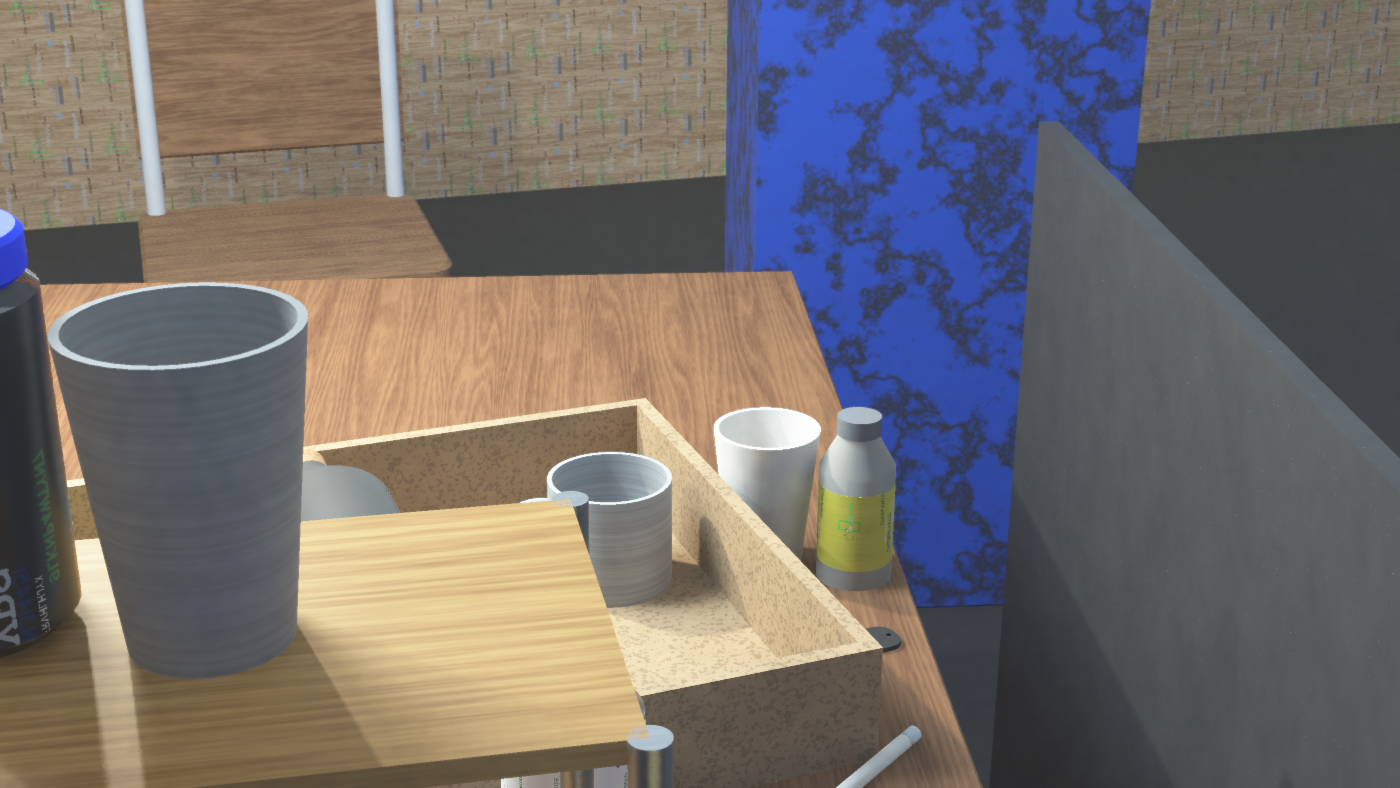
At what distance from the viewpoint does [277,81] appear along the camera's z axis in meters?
2.977

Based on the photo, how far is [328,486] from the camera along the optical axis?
1.169m

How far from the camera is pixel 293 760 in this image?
0.536m

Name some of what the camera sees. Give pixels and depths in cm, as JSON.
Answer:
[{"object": "mug", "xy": [626, 526], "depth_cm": 124.6}, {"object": "bottle", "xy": [856, 505], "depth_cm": 127.2}]

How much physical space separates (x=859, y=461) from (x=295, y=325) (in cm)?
74.5

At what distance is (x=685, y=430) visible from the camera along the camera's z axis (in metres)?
1.553

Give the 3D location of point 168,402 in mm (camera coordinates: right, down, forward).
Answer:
(-150, 2, 532)

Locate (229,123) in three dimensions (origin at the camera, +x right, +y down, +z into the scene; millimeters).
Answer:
(-745, -428, 2979)

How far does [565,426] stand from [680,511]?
0.374 ft

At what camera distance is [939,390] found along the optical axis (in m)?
2.626

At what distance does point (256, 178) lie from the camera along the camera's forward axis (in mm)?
4558

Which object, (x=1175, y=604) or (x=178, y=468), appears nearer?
(x=178, y=468)

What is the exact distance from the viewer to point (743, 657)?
3.961 ft

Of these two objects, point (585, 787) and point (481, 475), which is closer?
point (585, 787)

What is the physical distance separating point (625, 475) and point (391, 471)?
0.173 meters

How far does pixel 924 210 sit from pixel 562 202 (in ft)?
7.404

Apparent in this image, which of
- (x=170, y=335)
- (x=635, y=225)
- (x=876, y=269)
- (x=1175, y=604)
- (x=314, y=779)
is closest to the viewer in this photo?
(x=314, y=779)

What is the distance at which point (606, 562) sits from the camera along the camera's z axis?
1.254 metres
